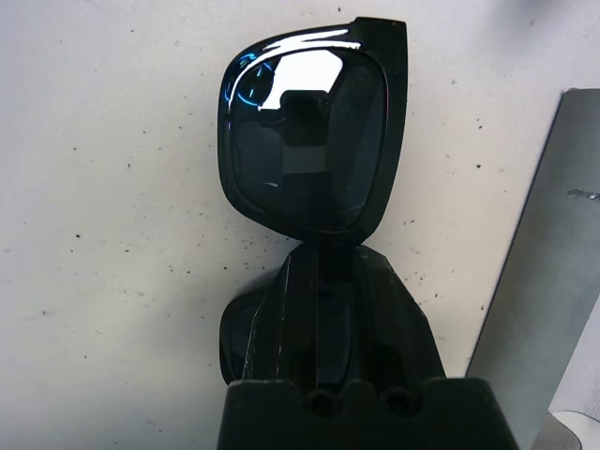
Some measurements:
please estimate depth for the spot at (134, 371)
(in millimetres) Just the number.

144

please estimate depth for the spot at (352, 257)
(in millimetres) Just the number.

117

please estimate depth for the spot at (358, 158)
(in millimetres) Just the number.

109

